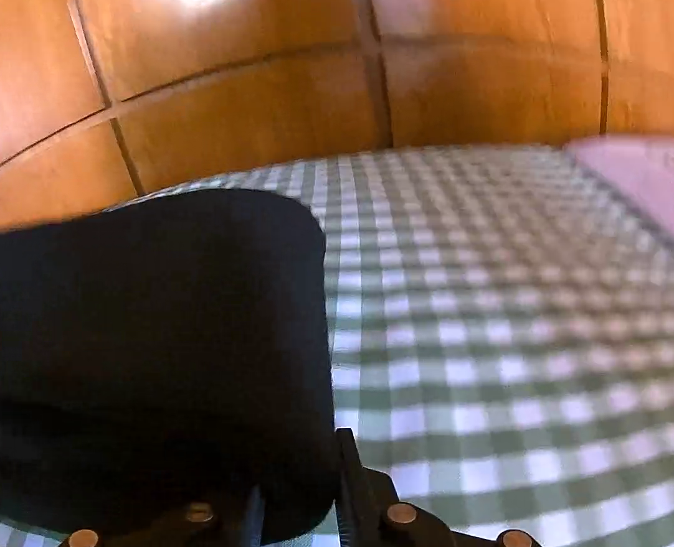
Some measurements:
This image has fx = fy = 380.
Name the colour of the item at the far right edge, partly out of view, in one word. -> Pink
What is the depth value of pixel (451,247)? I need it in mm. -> 280
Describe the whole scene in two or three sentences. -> A large black object with a rounded corner fills the left side of the view, right at the gripper's jaws. Beneath it is a green-and-white checked cloth, with part of something pink at the right edge. Shiny brown wooden panels with dark lines between them run across the back.
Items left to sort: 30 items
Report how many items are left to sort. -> There are 30 items left to sort.
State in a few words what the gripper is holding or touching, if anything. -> A large black object
